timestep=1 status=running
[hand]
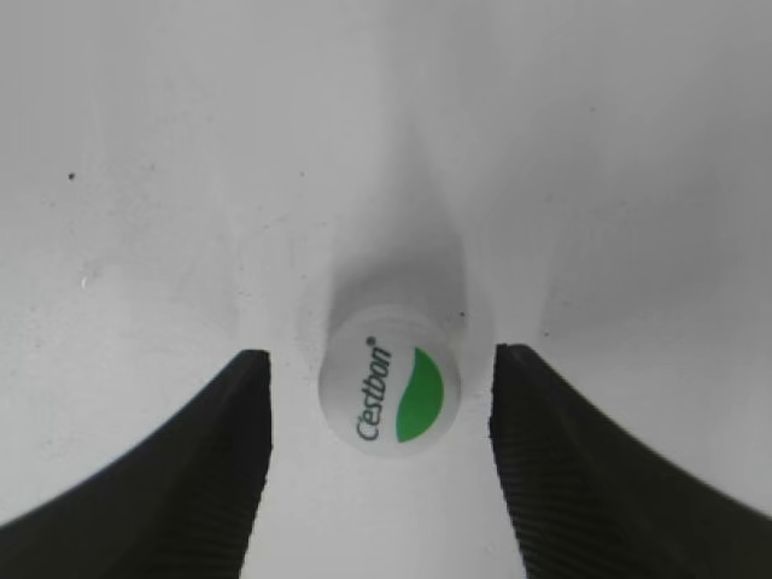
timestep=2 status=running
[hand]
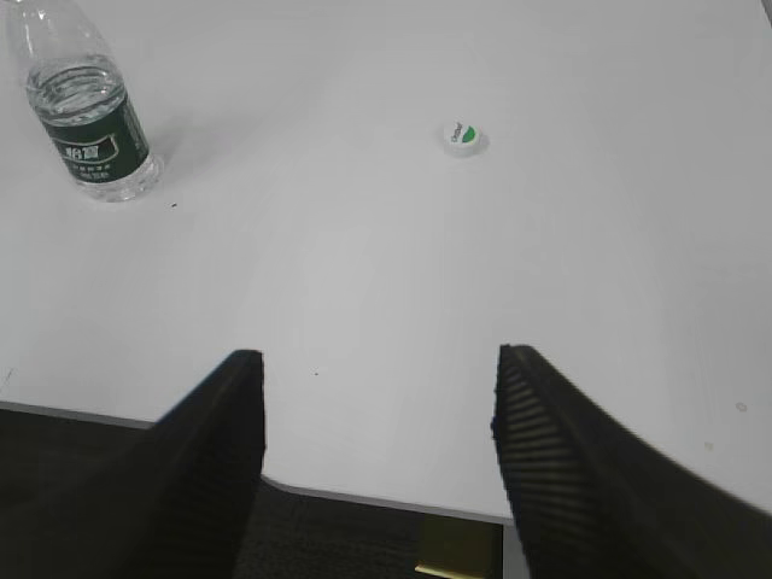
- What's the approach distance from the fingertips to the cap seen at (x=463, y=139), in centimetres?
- 39.1 cm ahead.
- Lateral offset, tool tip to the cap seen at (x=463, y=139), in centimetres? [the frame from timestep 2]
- Around 7.4 cm right.
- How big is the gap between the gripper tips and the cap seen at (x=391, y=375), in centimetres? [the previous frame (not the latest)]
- 0.4 cm away.
